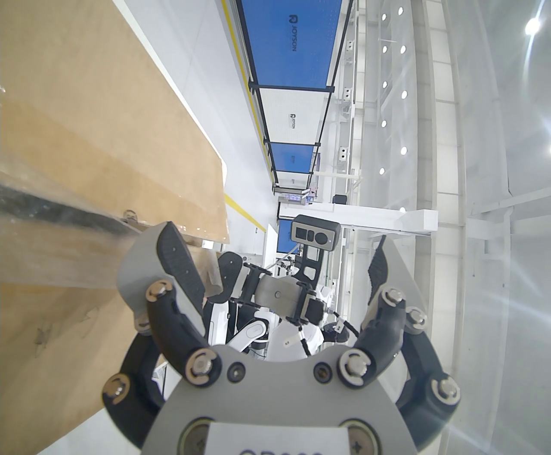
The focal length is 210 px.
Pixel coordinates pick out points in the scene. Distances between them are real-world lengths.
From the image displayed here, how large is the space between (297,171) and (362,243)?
167.66 inches

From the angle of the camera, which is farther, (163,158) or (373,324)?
(163,158)

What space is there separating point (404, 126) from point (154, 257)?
898.2 centimetres

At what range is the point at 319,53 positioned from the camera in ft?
7.134

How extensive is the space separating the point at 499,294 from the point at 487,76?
5.809 metres

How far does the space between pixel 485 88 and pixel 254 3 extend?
7.113 meters

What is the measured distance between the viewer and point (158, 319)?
0.220ft

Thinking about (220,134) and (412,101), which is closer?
(220,134)

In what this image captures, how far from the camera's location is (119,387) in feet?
0.205

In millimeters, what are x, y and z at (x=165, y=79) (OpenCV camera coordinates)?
(-90, -115, 153)

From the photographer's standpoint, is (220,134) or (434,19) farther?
(434,19)

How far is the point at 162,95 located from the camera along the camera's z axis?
6.01 inches

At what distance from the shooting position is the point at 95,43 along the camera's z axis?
3.72 inches

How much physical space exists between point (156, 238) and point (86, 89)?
3.35 inches

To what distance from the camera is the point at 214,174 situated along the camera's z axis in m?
0.261

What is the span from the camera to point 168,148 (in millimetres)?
167

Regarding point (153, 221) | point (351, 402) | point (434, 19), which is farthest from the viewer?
point (434, 19)

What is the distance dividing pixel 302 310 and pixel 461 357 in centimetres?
736.8

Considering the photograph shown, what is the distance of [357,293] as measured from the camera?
7548mm

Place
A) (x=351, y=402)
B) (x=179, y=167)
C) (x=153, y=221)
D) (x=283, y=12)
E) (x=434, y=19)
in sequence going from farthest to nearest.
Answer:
1. (x=434, y=19)
2. (x=283, y=12)
3. (x=179, y=167)
4. (x=153, y=221)
5. (x=351, y=402)

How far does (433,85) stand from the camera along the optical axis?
616.8 centimetres

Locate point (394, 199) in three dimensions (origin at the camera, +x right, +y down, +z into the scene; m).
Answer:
(3.980, -0.997, 7.187)

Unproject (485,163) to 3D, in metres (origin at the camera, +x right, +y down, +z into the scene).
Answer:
(5.731, -1.799, 5.379)
